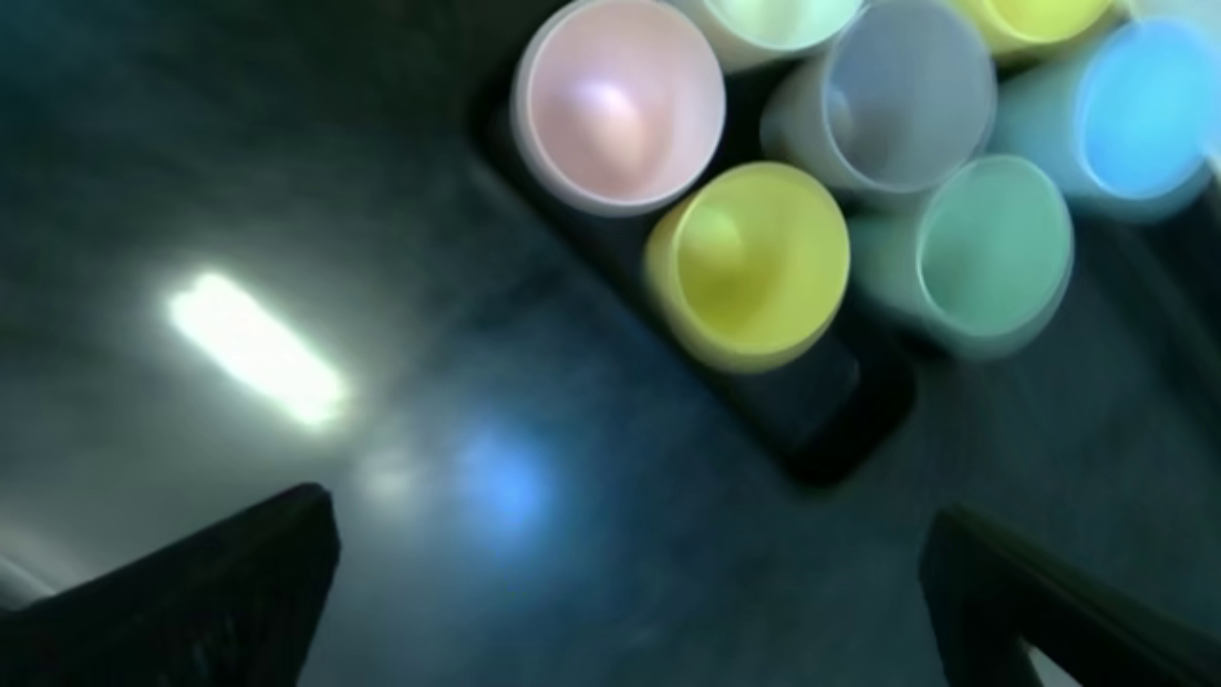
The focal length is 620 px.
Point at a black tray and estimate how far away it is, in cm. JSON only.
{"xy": [821, 407], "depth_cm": 35.8}
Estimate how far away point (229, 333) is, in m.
0.296
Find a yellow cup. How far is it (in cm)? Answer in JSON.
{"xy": [748, 247], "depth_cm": 27.6}
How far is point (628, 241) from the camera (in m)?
0.325
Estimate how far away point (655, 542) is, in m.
0.351
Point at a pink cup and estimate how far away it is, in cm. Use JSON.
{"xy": [620, 84], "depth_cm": 26.0}
